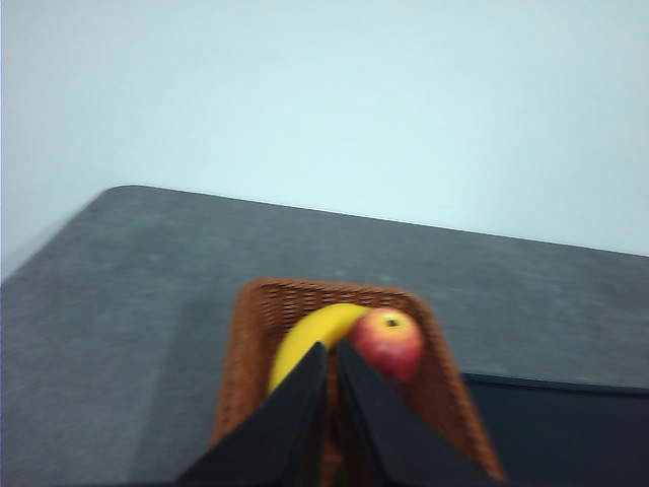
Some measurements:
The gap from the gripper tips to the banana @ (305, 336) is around 300 millimetres.
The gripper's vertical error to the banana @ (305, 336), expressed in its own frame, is 154 millimetres down.
